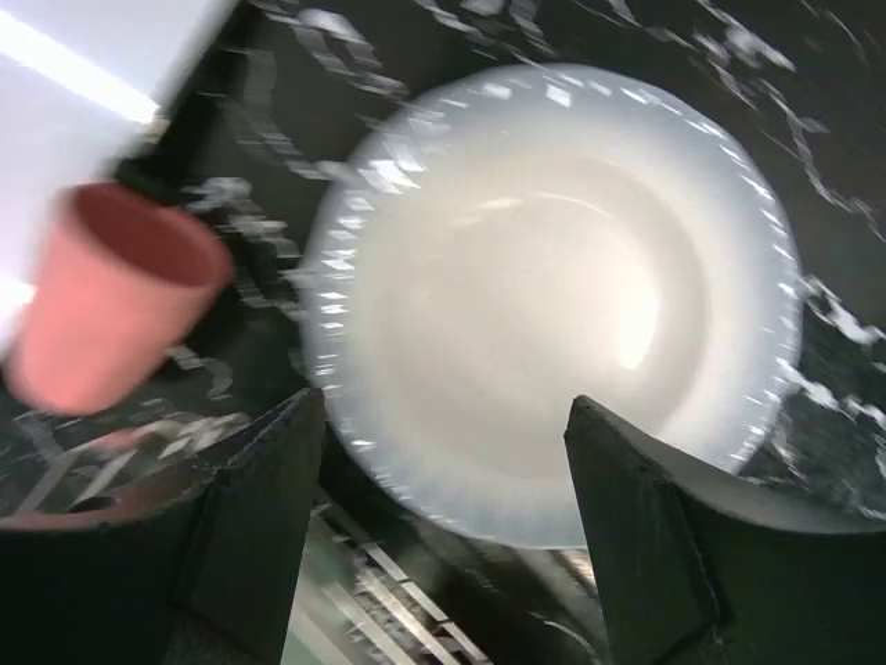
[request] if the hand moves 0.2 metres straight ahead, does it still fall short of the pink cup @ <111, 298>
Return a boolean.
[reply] false
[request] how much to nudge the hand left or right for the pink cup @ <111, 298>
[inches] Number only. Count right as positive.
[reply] -5.8
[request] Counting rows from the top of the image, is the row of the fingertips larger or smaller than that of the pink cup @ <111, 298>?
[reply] larger
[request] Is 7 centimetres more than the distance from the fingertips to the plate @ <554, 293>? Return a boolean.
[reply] false
